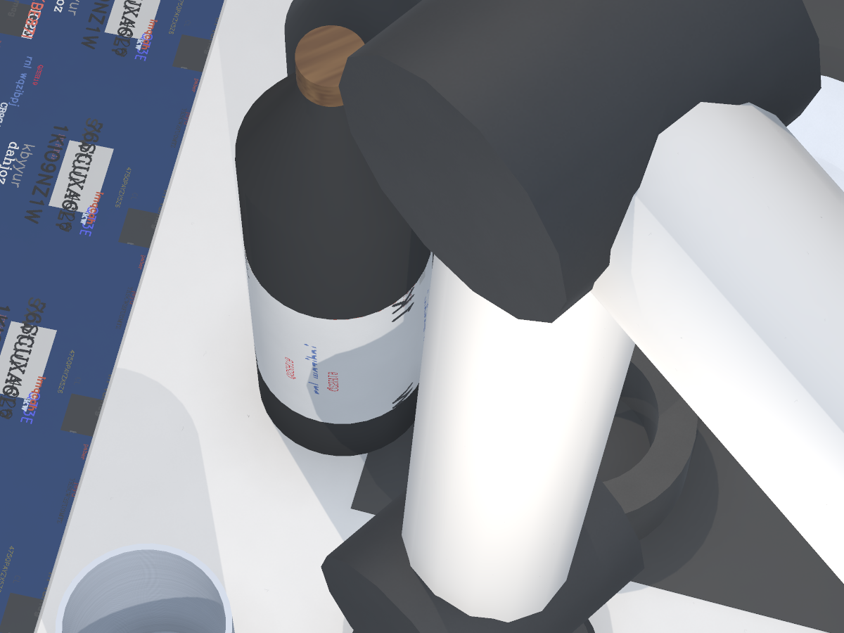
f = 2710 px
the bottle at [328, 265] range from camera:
1194 millimetres.
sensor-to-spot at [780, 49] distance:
762 millimetres.
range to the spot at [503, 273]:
779 millimetres.
